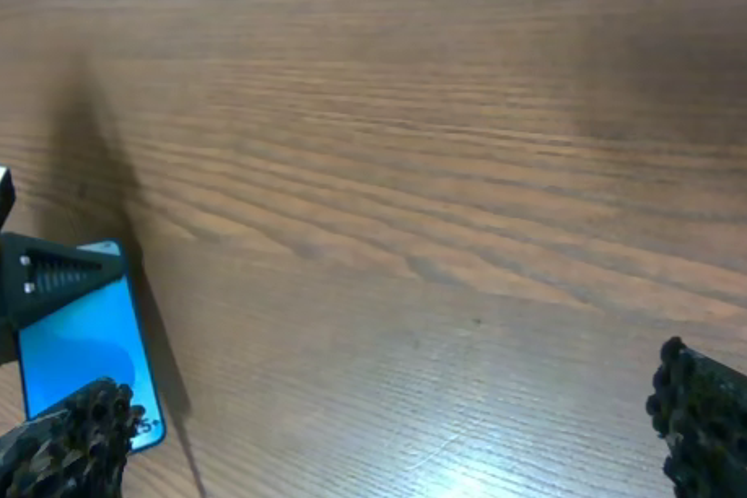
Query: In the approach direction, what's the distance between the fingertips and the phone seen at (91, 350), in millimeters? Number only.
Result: 199
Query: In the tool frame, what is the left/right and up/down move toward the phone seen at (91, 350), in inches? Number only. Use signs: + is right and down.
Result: (-7.2, 5.9)
